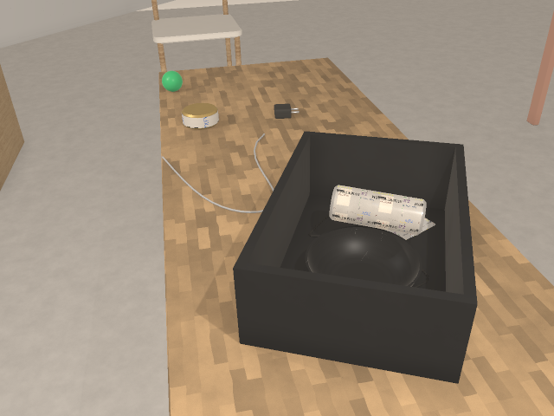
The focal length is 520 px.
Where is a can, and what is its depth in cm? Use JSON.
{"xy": [200, 115], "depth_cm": 118.9}
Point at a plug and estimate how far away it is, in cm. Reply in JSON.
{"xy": [284, 111], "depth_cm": 123.5}
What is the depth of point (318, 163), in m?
0.906
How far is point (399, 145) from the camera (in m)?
0.850
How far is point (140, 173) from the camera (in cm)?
232.5
